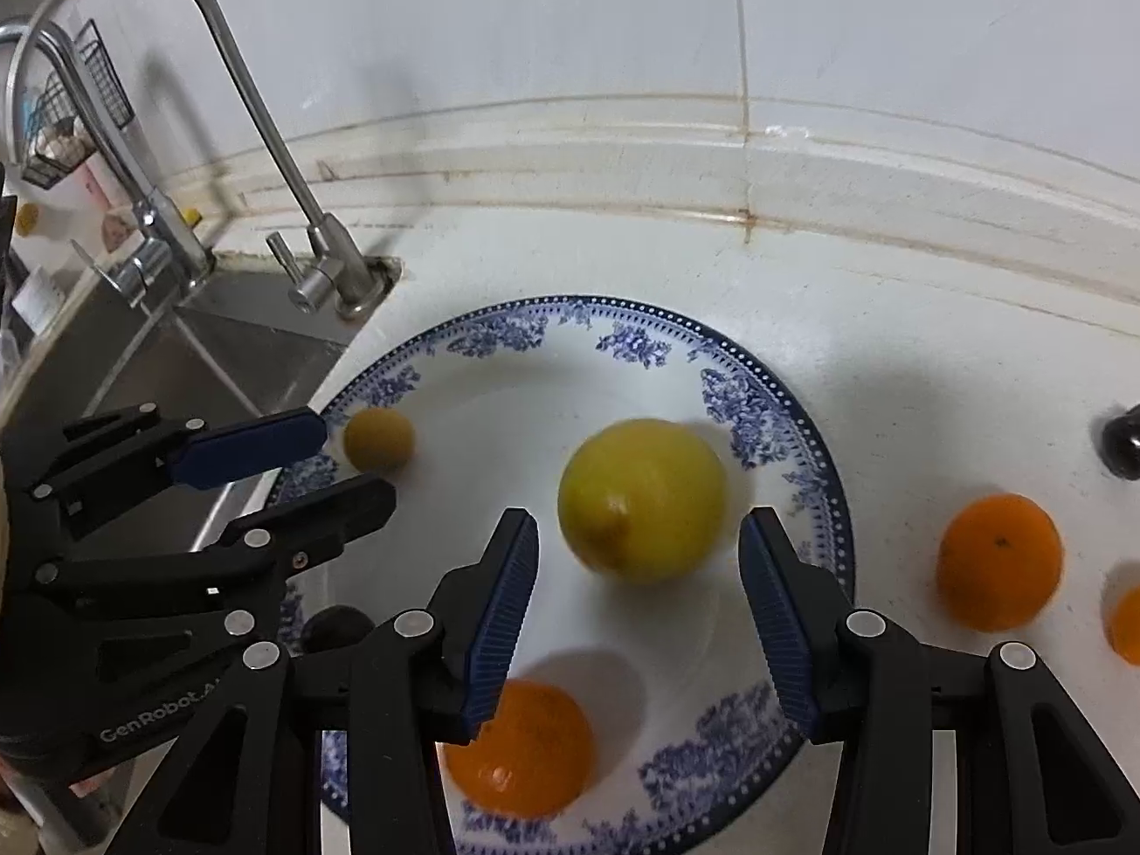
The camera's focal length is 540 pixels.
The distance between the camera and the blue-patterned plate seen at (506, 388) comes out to 21.2 centimeters.
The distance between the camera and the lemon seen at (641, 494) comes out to 13.1 centimeters.
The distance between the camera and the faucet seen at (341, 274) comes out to 27.4 centimeters.
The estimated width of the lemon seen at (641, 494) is 4.4 centimeters.
